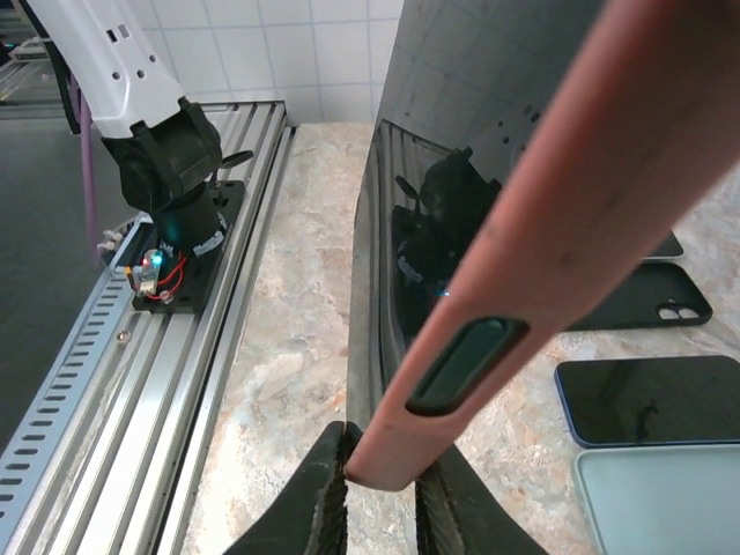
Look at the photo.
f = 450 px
What's the extra depth of the surface at (623, 457) beyond the surface at (442, 524) (inches)? Answer in JSON. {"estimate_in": 10.1}
I want to know how far the surface at (602, 353) is from the camera. Measure in inches. Answer in JSON. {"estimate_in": 15.0}
From where this photo was taken, how far away is the spare phone at (648, 399) (inches)? Answer in JSON. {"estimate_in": 13.5}
Depth of the surface at (118, 390) from the viewer (inches)? Answer in JSON. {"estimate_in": 14.8}
